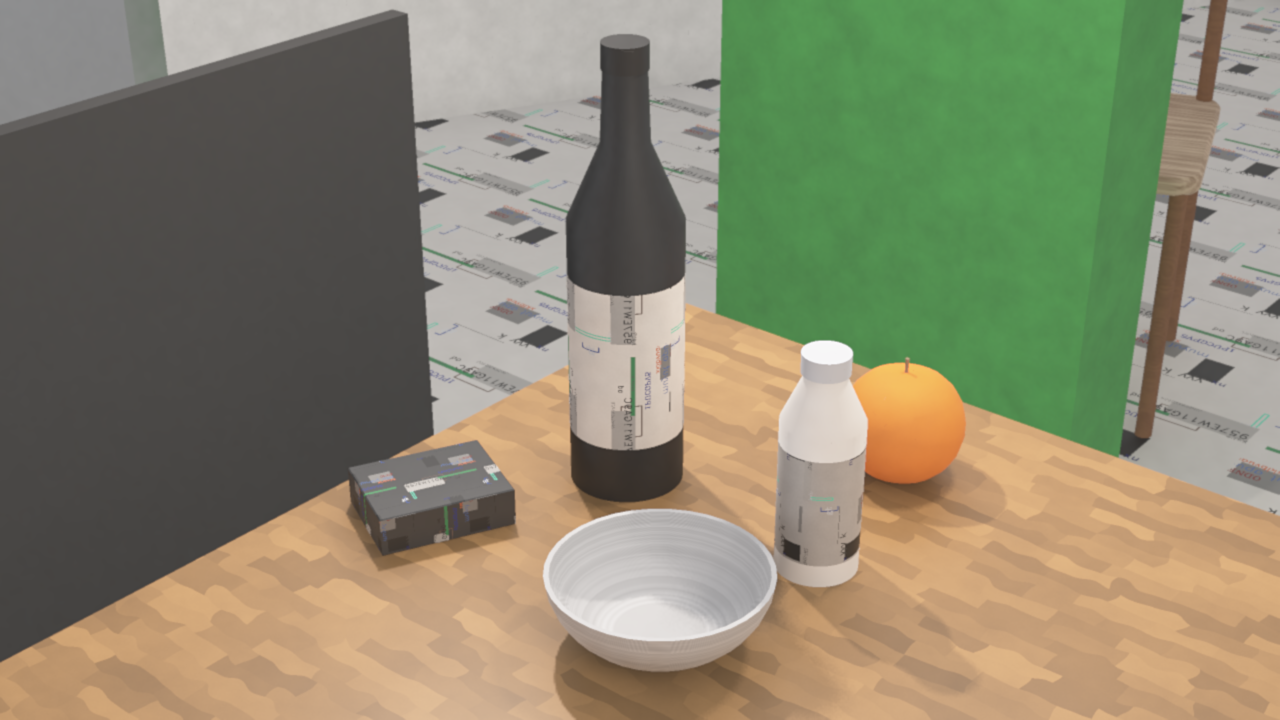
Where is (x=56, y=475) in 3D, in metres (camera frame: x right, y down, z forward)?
(-0.463, 0.092, 1.414)

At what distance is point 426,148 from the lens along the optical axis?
4155 millimetres

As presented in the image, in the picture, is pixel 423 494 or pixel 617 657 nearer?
pixel 617 657

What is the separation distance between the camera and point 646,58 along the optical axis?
1.064 m

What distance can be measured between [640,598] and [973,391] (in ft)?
4.662

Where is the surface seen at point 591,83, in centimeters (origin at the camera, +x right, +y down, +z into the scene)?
(-12.2, -69.3, 446.7)

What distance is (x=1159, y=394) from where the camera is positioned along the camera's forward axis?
308.6cm

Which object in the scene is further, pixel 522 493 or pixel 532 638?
pixel 522 493

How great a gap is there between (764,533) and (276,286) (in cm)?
58.2

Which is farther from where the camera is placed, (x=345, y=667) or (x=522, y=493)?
(x=522, y=493)

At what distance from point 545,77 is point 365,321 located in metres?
2.856

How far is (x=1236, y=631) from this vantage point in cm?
104.5

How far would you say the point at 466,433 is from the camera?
1254mm

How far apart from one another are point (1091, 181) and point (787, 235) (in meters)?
0.491

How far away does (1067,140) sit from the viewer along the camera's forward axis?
7.155 ft

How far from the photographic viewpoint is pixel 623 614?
1.054 meters

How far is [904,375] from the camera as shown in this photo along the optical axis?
1.167m

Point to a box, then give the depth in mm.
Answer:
[431, 497], 1127 mm
